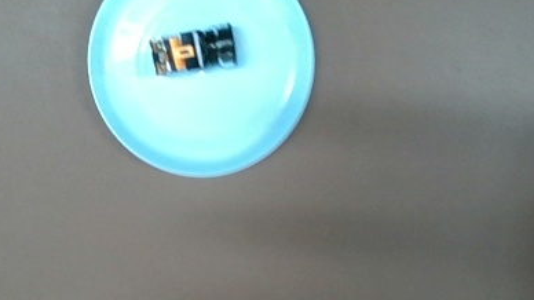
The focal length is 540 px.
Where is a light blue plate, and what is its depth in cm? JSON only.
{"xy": [233, 135], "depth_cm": 46.1}
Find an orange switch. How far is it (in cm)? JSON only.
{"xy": [194, 51], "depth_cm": 41.8}
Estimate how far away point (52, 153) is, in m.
0.472
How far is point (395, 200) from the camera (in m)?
0.479
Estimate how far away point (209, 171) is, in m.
0.462
